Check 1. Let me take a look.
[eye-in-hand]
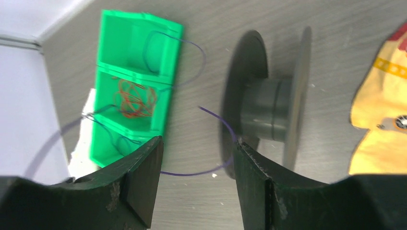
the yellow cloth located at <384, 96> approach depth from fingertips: 11 centimeters
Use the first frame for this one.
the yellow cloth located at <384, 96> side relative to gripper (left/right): right
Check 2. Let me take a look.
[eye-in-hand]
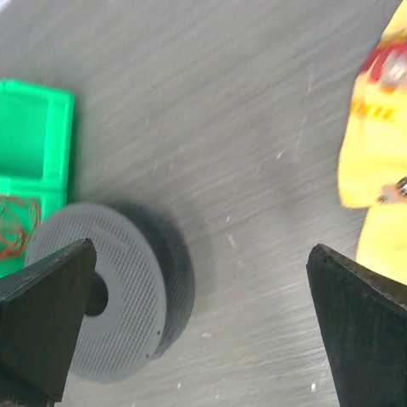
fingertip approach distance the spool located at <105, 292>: 10 centimeters
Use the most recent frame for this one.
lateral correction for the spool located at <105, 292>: left: 11 centimeters
